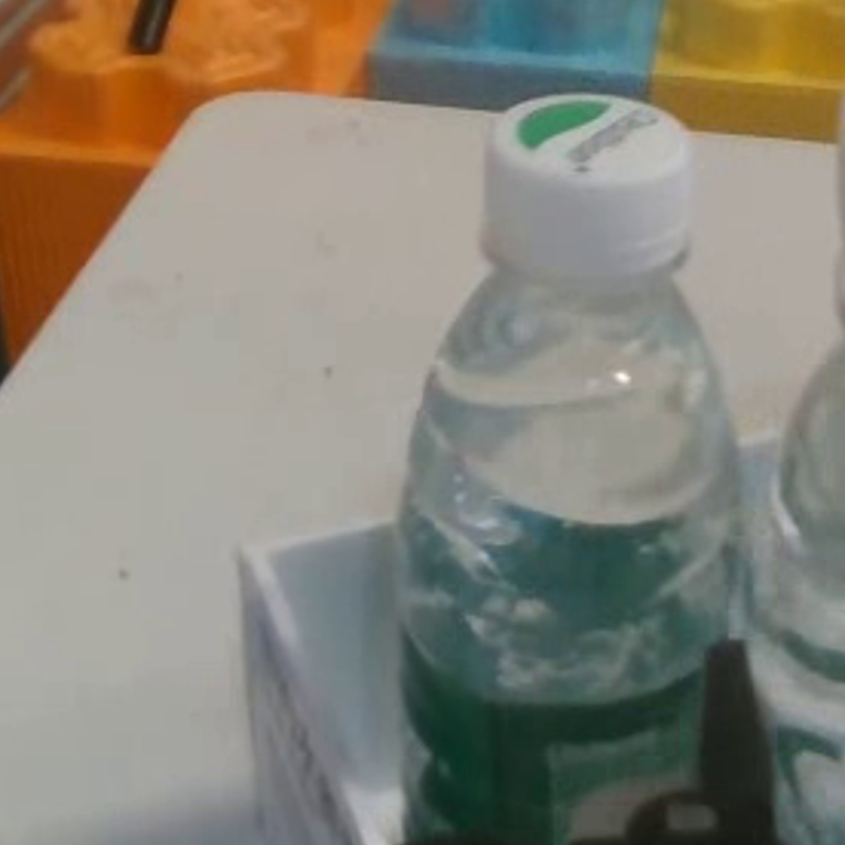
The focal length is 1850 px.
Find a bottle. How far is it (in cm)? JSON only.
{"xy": [567, 543], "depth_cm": 29.6}
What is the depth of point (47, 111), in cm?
85.2
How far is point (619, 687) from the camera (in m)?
0.311
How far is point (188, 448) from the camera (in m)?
0.518
